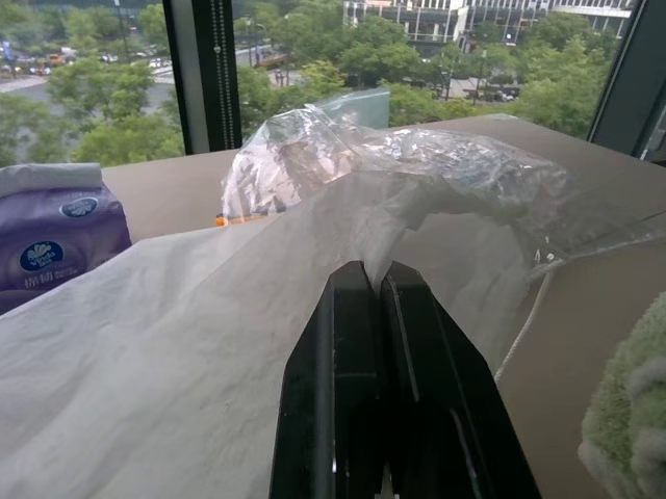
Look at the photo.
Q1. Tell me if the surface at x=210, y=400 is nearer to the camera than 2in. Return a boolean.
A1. False

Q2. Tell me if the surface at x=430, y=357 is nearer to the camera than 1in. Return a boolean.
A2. False

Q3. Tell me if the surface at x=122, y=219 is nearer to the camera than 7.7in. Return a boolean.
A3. False

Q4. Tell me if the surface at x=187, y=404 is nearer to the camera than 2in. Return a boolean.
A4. False

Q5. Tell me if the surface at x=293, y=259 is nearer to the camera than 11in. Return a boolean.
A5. True

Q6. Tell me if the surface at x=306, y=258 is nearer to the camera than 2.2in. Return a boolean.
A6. False

